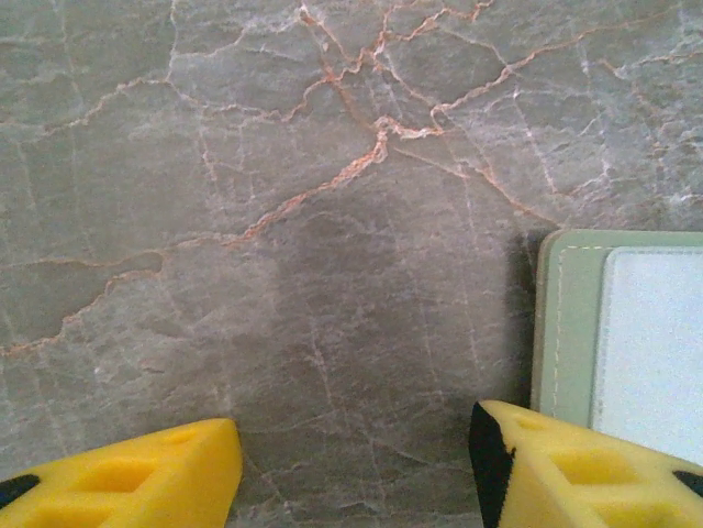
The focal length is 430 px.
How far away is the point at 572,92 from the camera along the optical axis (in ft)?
0.30

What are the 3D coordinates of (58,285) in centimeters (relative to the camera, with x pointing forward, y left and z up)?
(9.0, 6.1, -0.4)

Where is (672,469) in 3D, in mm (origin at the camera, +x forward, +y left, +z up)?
(62, -47, -30)

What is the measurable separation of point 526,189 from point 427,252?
2.6 cm

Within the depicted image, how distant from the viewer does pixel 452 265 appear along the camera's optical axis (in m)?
0.09

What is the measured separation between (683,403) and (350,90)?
0.10 metres

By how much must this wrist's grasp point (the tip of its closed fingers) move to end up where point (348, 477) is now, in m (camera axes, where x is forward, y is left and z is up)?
(0.002, 0.001, -0.013)

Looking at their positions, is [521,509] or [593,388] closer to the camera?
[521,509]

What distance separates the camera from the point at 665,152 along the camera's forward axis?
3.73 inches

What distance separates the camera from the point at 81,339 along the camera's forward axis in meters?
0.09

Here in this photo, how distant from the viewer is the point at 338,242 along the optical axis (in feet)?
0.30

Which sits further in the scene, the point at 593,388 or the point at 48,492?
the point at 593,388

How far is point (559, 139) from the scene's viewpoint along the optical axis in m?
0.09

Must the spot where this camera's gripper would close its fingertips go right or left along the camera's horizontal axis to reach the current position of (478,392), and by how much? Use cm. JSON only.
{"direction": "right", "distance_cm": 2.8}

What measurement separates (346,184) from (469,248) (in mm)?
30

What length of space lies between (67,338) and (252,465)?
48 mm

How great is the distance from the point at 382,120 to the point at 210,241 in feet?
0.15

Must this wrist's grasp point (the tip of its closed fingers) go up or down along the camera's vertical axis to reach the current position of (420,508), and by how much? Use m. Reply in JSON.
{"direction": "down", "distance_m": 0.020}

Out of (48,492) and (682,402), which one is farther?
(682,402)

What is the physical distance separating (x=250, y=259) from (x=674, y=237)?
90 millimetres

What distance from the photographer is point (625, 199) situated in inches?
3.73

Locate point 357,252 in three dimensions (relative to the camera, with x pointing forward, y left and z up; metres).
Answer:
(0.093, -0.002, 0.003)

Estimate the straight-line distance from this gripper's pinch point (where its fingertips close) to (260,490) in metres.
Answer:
0.03

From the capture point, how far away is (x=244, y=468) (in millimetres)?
94

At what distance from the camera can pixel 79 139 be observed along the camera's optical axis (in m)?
0.09
